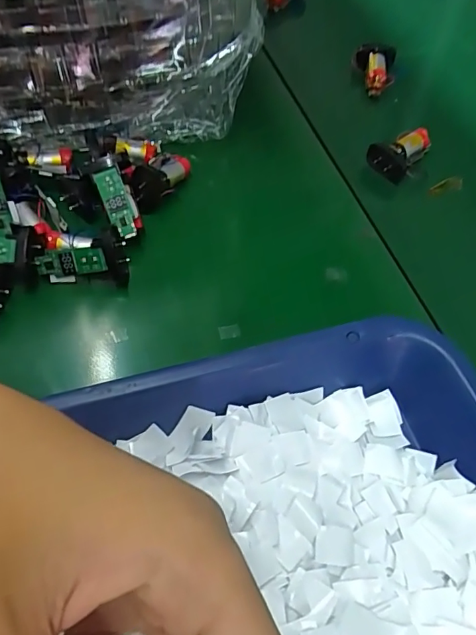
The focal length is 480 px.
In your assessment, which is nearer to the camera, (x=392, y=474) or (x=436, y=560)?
(x=436, y=560)

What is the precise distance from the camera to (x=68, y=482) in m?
0.108

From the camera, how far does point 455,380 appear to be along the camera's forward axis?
24.0 centimetres

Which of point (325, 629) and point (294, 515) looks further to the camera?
point (294, 515)

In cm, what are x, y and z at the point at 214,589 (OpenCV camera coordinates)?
(-0.5, 5.9, 10.3)

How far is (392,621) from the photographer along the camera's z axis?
0.648 feet

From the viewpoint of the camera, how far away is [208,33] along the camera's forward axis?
1.020ft

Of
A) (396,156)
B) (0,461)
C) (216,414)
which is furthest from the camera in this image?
(396,156)

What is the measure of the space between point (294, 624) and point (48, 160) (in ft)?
1.010

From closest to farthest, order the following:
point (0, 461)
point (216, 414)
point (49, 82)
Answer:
point (0, 461)
point (216, 414)
point (49, 82)

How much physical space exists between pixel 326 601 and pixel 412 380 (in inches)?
4.48

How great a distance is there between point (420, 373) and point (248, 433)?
95mm

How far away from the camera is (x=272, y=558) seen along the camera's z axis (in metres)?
0.206

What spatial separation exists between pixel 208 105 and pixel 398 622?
33.6 cm

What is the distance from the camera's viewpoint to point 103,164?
0.961 ft

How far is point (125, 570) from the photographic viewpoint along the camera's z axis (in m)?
0.102

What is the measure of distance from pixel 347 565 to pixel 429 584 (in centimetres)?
3.5

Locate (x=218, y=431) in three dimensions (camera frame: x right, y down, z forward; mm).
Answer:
(-10, 56, 236)

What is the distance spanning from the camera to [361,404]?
0.251 metres

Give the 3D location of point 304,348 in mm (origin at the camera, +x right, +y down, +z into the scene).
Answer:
(33, 16, 241)

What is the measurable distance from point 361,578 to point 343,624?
0.74 inches

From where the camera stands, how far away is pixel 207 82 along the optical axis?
333mm

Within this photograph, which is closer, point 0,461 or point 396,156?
point 0,461
